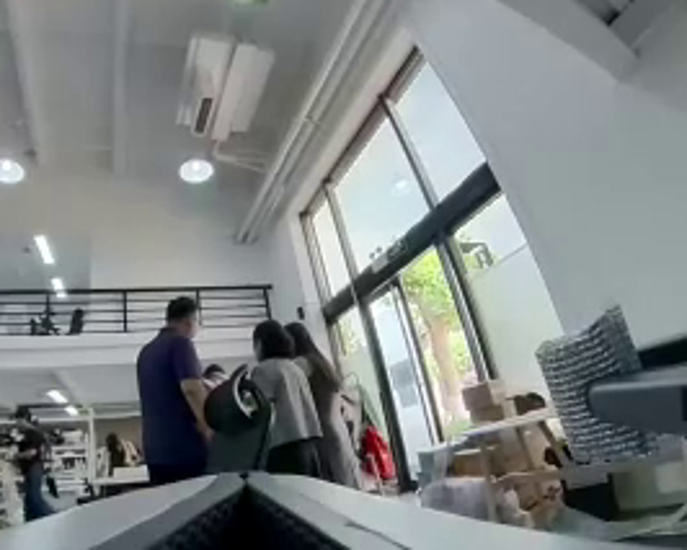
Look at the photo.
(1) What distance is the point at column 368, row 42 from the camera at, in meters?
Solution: 4.137 m.
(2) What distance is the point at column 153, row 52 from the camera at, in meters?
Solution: 4.289 m.
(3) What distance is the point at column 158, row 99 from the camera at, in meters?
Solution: 4.903 m.
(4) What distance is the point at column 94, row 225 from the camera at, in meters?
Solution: 5.367 m.
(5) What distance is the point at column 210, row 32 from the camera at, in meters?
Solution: 4.292 m.
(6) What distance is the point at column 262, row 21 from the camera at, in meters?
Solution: 4.359 m.
